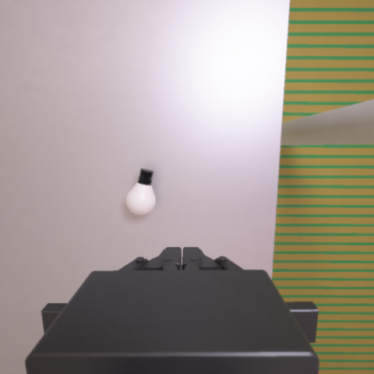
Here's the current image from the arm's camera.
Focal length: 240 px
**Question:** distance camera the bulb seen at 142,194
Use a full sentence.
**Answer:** The distance from the camera to the bulb seen at 142,194 comes out to 0.425 meters.

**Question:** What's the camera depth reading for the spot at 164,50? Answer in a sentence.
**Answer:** In camera coordinates, the spot at 164,50 has a depth of 0.431 meters.

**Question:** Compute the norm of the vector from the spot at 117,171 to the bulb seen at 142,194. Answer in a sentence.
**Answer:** In the real scene, the spot at 117,171 and the bulb seen at 142,194 are separated by 0.081 meters, point to point.

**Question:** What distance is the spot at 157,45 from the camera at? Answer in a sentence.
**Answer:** The distance between the lens and the spot at 157,45 is 0.430 meters.

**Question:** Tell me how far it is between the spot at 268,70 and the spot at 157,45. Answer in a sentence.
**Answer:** A straight line from the spot at 268,70 to the spot at 157,45 would be 0.204 meters long.

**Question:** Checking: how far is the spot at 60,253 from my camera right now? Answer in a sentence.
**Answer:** Looking through the camera, the spot at 60,253 is about 0.493 meters away.

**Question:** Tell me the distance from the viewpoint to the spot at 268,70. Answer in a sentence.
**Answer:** The camera sees the spot at 268,70 at a depth of 0.436 meters.

